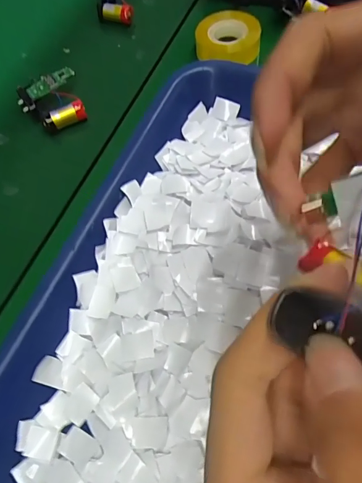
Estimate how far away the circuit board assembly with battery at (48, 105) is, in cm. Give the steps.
Endpoints: (17, 94), (74, 72)
Physical size ≈ 5.4 cm
Apparent size = √((74 − 17)² + (94 − 72)²) = 61 px
Focal length ≈ 370 px
Distance from the camera = focal length × physical size / apparent size = 370 × 5.4 / 61 = 32.8 cm
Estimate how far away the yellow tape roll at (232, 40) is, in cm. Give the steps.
Endpoints: (194, 36), (261, 36)
Physical size ≈ 6.0 cm
Apparent size = 261 − 194 = 67 px
Distance from the camera = focal length × physical size / apparent size = 370 × 6.0 / 67 = 33.1 cm
